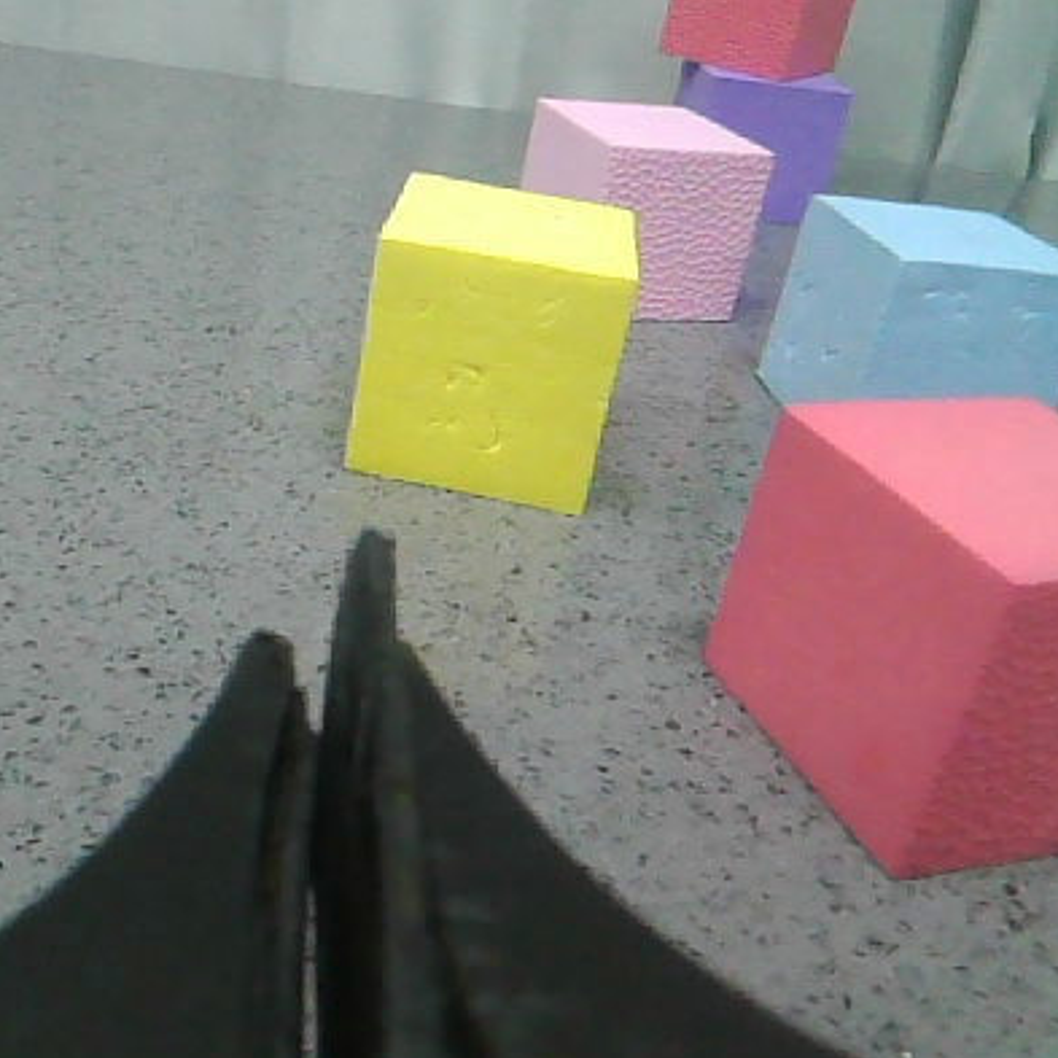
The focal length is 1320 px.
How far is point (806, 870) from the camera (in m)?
0.220
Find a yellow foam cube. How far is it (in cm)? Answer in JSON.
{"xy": [504, 292], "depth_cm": 30.1}
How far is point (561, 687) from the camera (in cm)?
25.7
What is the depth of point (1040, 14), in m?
0.710
